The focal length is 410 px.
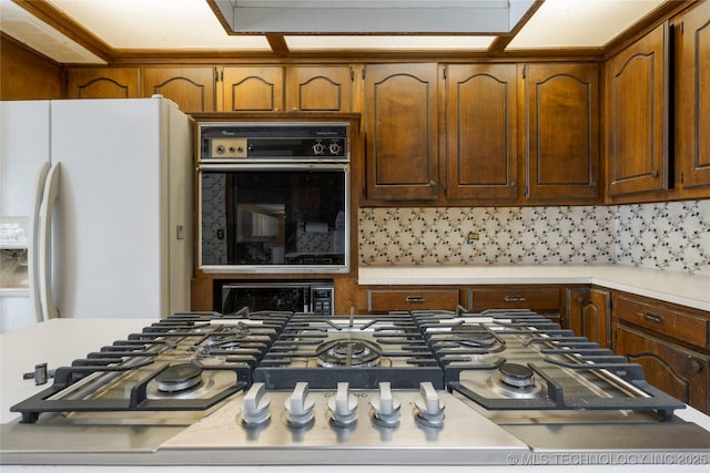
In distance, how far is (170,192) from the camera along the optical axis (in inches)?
76.7

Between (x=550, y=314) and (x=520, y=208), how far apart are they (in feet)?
2.70

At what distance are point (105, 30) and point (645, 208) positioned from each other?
3.21 m

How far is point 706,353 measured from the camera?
1.49m

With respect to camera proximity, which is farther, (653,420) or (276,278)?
(276,278)

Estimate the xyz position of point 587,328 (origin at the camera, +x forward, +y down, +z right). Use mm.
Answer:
(2125, 472, 1192)

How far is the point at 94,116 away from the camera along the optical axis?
1829mm

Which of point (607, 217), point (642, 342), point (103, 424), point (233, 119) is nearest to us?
point (103, 424)

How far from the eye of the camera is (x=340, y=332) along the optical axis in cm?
91

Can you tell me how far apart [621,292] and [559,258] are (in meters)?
0.83

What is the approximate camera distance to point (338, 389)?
515 millimetres

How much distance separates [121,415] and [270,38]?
81.3 inches

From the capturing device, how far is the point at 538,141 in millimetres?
2422

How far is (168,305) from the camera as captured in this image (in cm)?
190

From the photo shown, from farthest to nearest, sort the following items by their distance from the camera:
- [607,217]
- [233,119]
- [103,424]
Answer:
1. [607,217]
2. [233,119]
3. [103,424]

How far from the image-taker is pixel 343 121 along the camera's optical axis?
7.04 ft

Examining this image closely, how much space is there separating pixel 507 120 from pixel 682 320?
136 centimetres

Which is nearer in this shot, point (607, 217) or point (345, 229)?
point (345, 229)

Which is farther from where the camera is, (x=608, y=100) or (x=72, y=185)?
(x=608, y=100)

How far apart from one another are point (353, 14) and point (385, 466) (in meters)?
0.98

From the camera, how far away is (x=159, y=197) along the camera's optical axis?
1.85 meters

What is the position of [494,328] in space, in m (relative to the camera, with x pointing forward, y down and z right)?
(0.92, 0.20, 0.31)

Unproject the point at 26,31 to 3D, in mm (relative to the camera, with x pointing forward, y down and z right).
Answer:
(2043, -1012, -1622)
